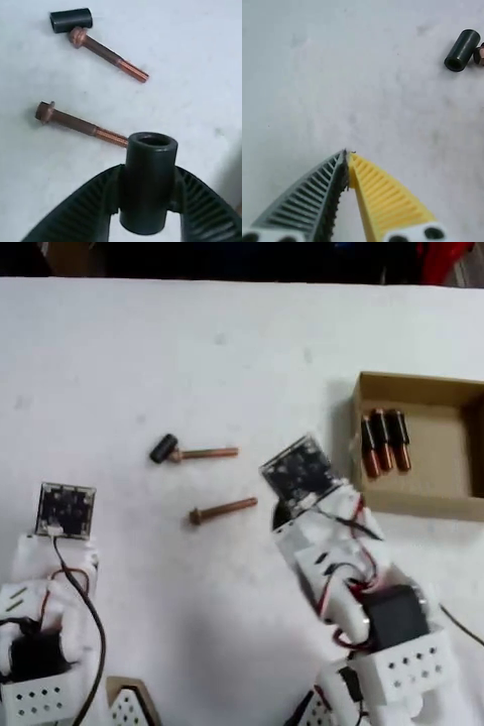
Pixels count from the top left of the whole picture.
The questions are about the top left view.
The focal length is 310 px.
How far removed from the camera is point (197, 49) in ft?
0.982

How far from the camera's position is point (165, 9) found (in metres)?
0.313

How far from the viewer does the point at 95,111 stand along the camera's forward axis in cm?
26.2

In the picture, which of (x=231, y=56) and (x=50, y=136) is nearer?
(x=50, y=136)

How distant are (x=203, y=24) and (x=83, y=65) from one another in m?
0.132

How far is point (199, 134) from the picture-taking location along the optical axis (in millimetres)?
266

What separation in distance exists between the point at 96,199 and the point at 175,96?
18.4cm

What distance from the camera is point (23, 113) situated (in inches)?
10.02

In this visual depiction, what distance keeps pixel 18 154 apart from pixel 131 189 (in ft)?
0.469

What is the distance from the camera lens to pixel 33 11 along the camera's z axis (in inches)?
11.54

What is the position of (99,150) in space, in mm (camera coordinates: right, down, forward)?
(-17, 23, 250)

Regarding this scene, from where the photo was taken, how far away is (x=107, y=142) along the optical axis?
0.816 ft

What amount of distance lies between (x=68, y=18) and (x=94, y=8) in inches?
1.61

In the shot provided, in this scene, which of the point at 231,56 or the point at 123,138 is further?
the point at 231,56

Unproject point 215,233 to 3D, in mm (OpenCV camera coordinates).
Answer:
(28, 33, 89)

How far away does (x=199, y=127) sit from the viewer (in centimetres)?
26.8
